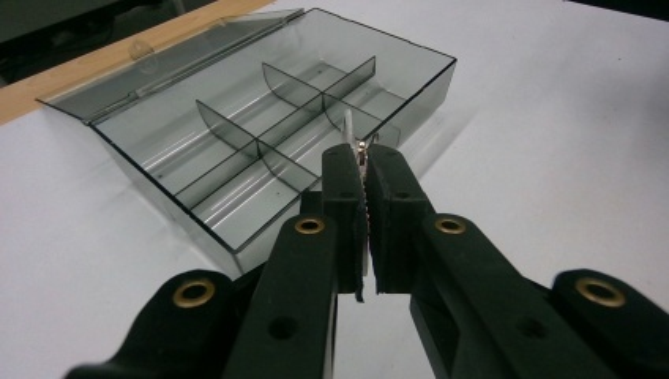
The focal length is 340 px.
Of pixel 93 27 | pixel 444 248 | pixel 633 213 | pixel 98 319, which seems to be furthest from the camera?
pixel 93 27

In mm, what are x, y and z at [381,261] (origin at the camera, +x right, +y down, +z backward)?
(12, 18, -85)

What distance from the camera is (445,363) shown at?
6.7 cm

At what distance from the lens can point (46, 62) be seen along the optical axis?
156.3cm

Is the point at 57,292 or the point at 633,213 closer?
the point at 57,292

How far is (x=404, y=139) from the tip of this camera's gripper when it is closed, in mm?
121

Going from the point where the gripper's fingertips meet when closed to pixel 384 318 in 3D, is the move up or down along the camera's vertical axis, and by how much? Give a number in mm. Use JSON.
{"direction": "down", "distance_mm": 53}

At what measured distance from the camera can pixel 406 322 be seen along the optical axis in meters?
0.156

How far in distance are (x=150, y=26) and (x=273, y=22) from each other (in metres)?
1.916

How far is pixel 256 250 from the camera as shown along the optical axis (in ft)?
0.452

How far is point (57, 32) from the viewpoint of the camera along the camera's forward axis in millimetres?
1626

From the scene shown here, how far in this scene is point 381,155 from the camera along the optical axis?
0.100m

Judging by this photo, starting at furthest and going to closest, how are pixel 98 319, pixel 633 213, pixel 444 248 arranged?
pixel 633 213, pixel 98 319, pixel 444 248

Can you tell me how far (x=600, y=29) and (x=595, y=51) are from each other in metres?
0.046

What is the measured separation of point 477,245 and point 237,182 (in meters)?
0.159

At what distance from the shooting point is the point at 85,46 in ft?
5.405

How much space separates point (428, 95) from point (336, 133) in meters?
0.064

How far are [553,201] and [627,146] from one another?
0.268 feet

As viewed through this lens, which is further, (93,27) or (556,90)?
(93,27)

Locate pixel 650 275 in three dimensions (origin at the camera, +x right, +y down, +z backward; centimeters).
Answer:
(15.7, 4.3, -16.8)

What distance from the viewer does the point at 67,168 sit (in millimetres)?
223

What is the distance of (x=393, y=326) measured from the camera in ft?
0.507

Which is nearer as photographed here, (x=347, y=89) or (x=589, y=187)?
(x=589, y=187)

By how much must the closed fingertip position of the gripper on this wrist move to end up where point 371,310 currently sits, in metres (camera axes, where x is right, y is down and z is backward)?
(0.007, 0.050, -0.047)

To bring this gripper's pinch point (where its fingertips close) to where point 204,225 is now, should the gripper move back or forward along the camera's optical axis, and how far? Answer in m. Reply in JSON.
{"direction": "forward", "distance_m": 0.023}

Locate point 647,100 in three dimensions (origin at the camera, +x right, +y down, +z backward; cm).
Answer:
(23.8, -6.7, -25.7)
